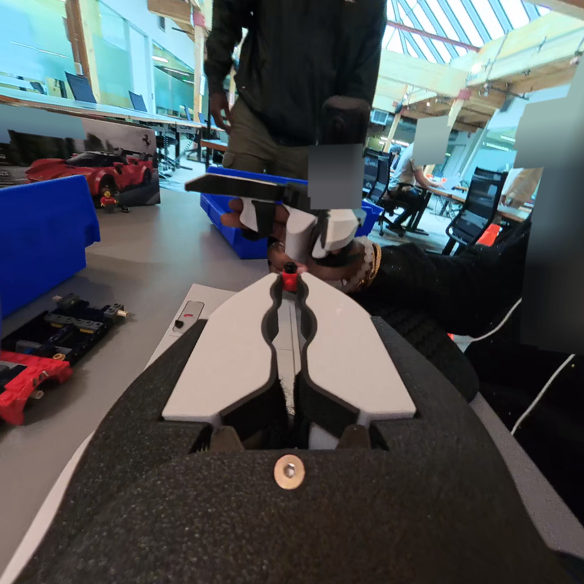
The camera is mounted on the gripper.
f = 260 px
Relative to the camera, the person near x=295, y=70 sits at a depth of 82 cm.
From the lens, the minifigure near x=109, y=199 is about 45 cm away.
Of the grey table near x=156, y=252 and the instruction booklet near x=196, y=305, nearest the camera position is the instruction booklet.
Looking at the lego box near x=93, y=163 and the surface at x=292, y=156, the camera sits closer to the lego box near x=93, y=163.
